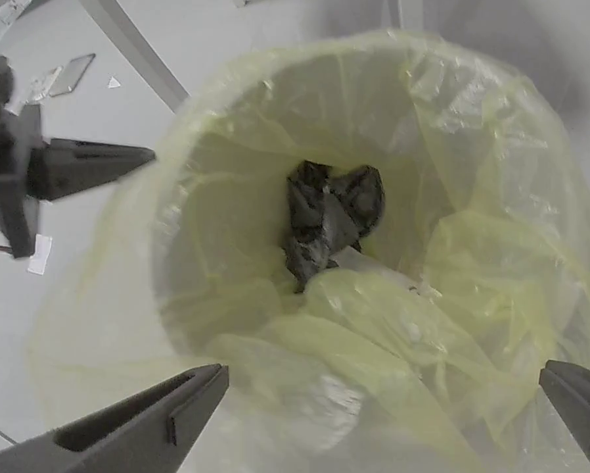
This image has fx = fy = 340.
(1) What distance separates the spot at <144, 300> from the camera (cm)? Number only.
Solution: 18.2
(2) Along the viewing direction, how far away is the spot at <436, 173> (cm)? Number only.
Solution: 21.1
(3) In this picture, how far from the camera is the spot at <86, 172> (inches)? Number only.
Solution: 7.8
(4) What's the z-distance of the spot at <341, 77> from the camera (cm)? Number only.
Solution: 19.9
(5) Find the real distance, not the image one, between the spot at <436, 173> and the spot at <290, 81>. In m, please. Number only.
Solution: 0.114
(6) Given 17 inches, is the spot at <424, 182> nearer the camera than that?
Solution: Yes
